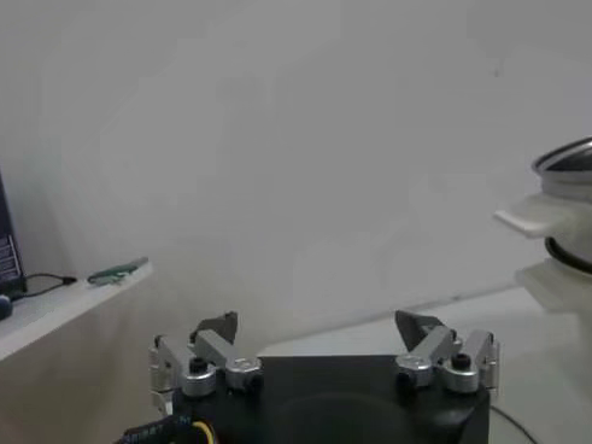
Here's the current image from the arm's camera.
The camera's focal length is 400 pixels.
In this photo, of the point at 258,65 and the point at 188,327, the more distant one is the point at 188,327.
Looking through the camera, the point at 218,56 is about six hundred forty-eight millimetres away.
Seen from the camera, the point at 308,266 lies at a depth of six hundred seventy-six millimetres.
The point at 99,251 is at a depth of seven hundred forty-five millimetres.
